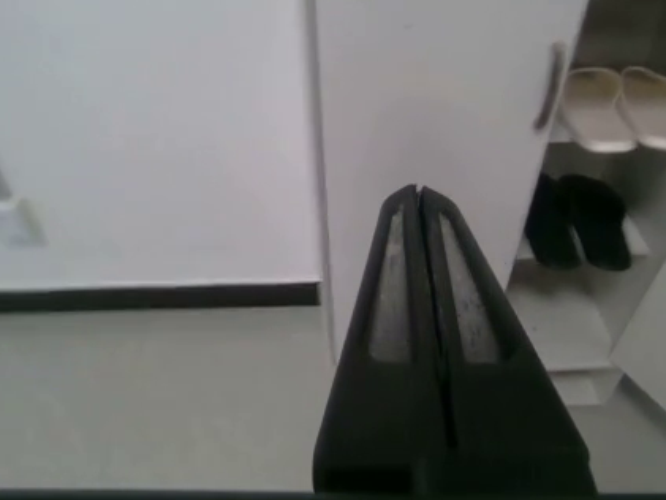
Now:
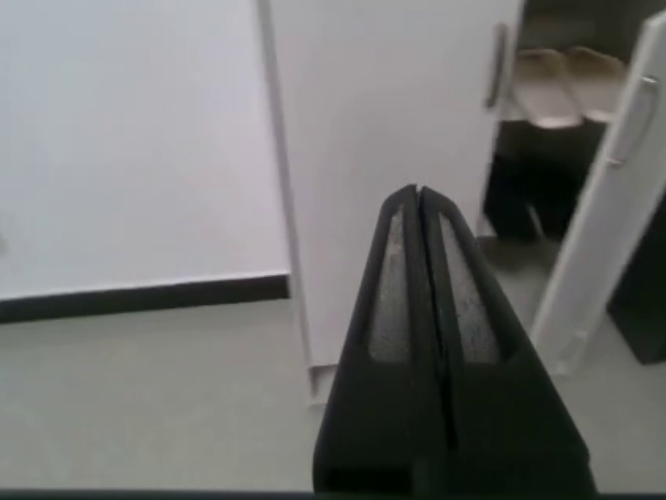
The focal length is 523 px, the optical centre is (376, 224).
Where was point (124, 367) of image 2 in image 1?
[152, 365]
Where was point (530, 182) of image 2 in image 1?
[574, 205]
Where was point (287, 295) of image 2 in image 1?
[317, 302]
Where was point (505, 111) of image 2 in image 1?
[554, 132]
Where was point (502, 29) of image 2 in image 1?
[558, 48]
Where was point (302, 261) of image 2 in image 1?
[333, 268]
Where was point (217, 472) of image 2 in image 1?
[237, 479]
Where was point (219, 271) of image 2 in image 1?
[250, 275]
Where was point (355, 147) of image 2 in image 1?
[396, 163]
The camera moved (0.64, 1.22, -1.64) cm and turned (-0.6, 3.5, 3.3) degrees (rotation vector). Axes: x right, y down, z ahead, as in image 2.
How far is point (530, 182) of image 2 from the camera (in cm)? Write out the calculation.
Same point in image 1: (574, 205)
Lens distortion: small
Without the rotation = (574, 205) rotated by (0.6, -3.5, -3.3) degrees = (537, 190)
Parallax in y = 190 - 182 = 8 px, too small to triangulate
Depth ≈ 81.1 cm
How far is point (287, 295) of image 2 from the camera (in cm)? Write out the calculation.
Same point in image 1: (317, 302)
Lens distortion: small
Without the rotation = (317, 302) rotated by (0.6, -3.5, -3.3) degrees = (289, 301)
Parallax in y = 301 - 295 = 6 px, too small to triangulate
Depth ≈ 105.2 cm
